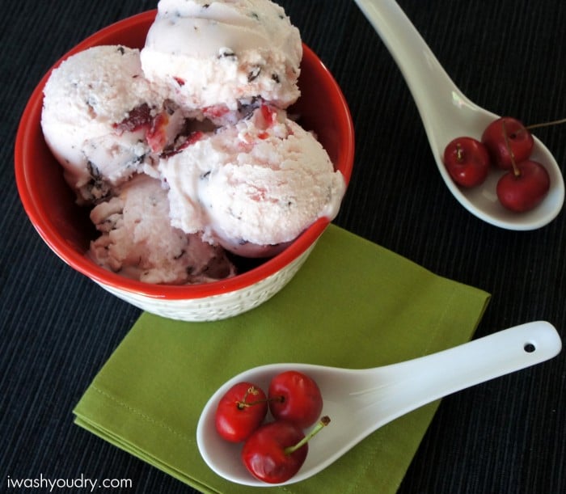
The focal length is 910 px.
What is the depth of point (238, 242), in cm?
31.3
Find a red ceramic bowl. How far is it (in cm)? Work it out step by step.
Pixel: (80, 231)
Opposite edges: (27, 209), (349, 178)
Apparent size = √((349 − 27)² + (209 − 178)²) = 323 px
Actual size ≈ 11.4 cm
Depth = focal length × actual size ÷ apparent size = 910 × 11.4 ÷ 323 = 32.1 cm
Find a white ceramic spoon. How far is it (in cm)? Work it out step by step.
Pixel: (381, 395)
Opposite edges: (200, 450), (559, 337)
Apparent size = √((559 − 200)² + (450 − 337)²) = 376 px
Actual size ≈ 13.9 cm
Depth = focal length × actual size ÷ apparent size = 910 × 13.9 ÷ 376 = 33.6 cm
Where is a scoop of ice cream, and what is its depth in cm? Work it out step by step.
Pixel: (252, 183)
Opposite edges: (170, 193), (340, 174)
Apparent size = √((340 − 170)² + (193 − 174)²) = 171 px
Actual size ≈ 5.8 cm
Depth = focal length × actual size ÷ apparent size = 910 × 5.8 ÷ 171 = 30.9 cm
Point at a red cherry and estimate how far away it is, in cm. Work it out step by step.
Pixel: (277, 449)
Opposite edges: (246, 467), (329, 420)
Apparent size = √((329 − 246)² + (467 − 420)²) = 95 px
Actual size ≈ 3.4 cm
Depth = focal length × actual size ÷ apparent size = 910 × 3.4 ÷ 95 = 32.6 cm
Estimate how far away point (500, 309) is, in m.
0.372
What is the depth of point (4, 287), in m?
0.378
